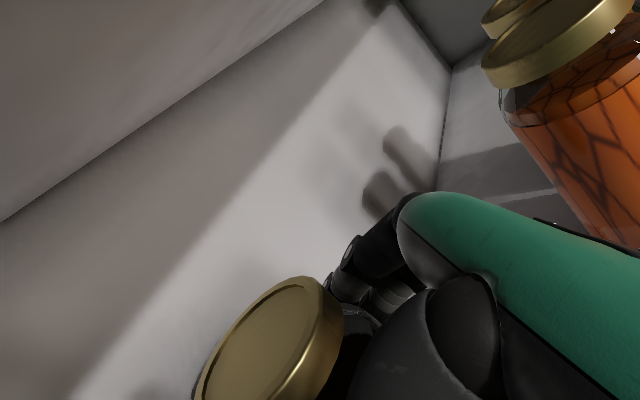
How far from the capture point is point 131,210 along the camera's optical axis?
238 millimetres

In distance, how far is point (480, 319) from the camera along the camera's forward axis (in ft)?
0.281

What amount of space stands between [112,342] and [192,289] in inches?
2.10

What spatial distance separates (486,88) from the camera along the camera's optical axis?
68.6 centimetres

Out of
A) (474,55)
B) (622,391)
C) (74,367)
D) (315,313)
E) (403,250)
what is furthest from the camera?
(474,55)

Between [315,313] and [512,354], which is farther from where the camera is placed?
[315,313]

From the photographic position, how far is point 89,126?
0.172 metres

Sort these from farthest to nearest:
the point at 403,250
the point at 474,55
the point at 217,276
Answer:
1. the point at 474,55
2. the point at 217,276
3. the point at 403,250

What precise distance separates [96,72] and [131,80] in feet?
0.122

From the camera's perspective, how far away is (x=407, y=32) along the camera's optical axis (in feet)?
2.713

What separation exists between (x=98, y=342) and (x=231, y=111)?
20.9 cm

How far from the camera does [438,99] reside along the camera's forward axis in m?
0.768

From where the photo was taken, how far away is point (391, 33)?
0.748m

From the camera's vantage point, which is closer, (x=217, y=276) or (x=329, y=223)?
(x=217, y=276)

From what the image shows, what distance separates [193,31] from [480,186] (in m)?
0.388

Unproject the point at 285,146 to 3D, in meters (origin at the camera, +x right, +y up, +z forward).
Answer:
(-0.032, 0.050, 0.370)

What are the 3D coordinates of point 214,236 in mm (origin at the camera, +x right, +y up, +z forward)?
(-73, -25, 271)

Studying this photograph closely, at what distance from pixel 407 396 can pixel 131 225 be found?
198 millimetres

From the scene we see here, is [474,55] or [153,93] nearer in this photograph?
[153,93]

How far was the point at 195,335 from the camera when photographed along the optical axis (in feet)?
0.759

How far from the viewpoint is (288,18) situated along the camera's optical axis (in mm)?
413

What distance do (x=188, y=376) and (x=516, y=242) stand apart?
195mm

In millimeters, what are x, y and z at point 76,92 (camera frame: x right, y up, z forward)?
(-82, 36, 132)
